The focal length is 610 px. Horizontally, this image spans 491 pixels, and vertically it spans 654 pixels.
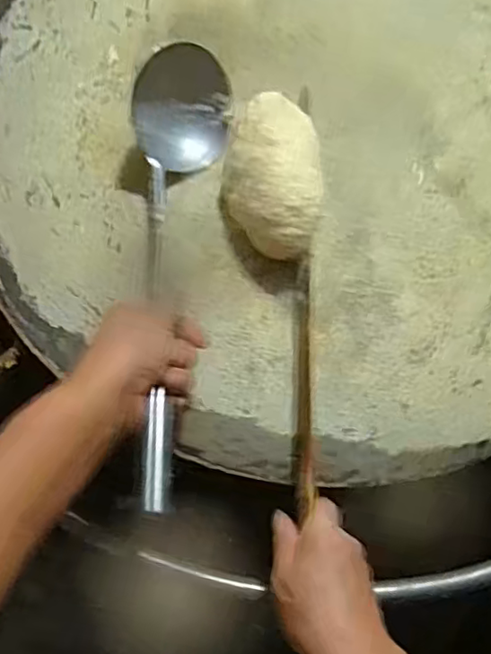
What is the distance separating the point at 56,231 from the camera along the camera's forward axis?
536mm

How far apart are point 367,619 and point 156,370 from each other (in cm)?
20.8

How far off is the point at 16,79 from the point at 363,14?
31.3cm

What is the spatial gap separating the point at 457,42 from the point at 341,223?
21.2cm

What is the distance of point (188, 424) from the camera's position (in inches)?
19.02

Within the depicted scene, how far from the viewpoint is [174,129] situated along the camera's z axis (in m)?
0.531

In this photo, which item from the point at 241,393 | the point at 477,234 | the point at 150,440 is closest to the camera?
the point at 150,440

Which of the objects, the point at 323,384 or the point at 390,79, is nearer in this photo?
the point at 323,384

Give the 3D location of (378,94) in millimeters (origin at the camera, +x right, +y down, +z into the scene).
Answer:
(116, -197, 581)

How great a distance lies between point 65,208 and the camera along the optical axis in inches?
21.39

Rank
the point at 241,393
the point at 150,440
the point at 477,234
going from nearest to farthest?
the point at 150,440
the point at 241,393
the point at 477,234

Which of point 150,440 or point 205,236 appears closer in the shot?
point 150,440

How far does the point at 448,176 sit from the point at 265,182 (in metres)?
0.179

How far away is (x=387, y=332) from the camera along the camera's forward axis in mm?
512

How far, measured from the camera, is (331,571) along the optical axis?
381 millimetres

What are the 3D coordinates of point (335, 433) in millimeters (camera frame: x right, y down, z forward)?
(72, 88, 486)

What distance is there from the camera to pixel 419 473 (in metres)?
0.470

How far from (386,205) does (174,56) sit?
206mm

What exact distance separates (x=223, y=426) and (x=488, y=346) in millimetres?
228

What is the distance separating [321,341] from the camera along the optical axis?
0.508m

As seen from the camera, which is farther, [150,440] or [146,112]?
[146,112]

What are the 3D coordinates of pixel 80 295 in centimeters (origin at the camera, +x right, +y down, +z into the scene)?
(-13.7, -2.2, 51.8)

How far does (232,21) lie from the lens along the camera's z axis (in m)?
0.607
